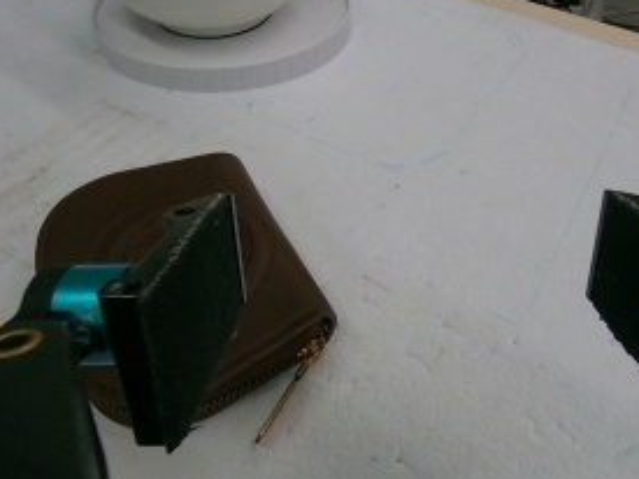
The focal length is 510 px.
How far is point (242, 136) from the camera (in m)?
0.27
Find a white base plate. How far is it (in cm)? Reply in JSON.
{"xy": [259, 59], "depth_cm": 29.2}
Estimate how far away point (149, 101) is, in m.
0.28
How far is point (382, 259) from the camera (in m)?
0.21
